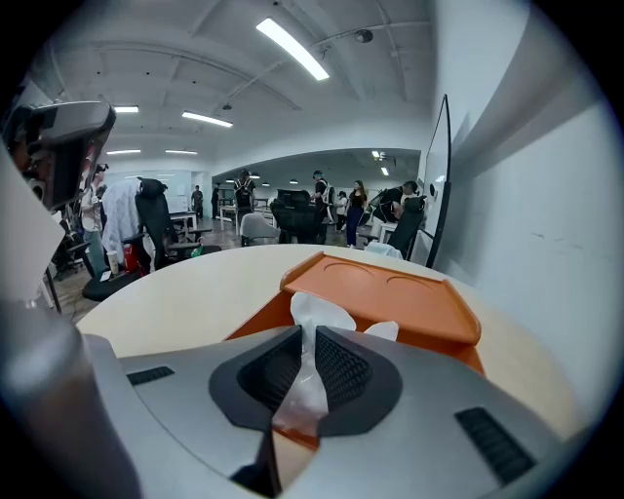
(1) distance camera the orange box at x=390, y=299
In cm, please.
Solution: Around 17.1 centimeters.
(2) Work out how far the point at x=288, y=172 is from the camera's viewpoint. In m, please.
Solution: Around 4.736 meters.
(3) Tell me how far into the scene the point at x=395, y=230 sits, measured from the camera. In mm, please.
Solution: Around 1535 millimeters.
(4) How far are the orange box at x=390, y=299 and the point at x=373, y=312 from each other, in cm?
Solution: Around 3.9 centimeters.
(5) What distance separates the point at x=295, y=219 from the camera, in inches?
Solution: Around 55.5 inches.
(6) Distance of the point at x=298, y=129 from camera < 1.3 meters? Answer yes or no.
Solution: No.
